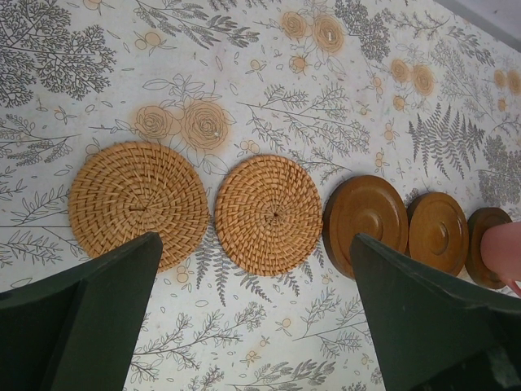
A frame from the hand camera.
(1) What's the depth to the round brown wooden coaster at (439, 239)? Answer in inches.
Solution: roughly 15 inches
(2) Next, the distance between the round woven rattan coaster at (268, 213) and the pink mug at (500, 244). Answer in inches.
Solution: roughly 12 inches
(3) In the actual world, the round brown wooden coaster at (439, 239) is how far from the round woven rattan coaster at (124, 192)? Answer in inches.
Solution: roughly 14 inches
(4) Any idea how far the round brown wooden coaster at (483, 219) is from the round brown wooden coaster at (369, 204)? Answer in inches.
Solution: roughly 8 inches
